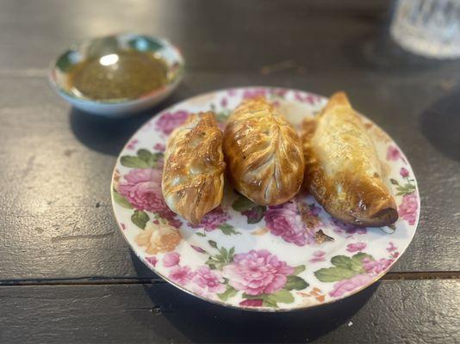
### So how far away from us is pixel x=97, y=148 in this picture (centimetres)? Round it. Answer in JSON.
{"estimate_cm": 48}

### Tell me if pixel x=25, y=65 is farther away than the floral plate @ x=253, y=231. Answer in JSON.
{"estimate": true}

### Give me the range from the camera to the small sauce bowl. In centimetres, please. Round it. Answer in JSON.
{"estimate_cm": 54}

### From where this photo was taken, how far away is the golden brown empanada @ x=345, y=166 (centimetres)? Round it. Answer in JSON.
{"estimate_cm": 40}

